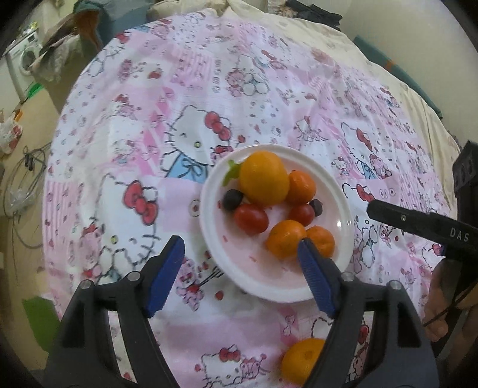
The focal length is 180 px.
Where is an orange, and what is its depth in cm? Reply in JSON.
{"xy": [263, 175], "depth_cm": 18.5}
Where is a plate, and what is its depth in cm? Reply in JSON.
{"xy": [243, 258], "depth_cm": 18.5}
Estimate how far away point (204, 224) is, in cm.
17.2
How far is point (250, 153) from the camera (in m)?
0.23
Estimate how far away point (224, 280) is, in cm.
17.0
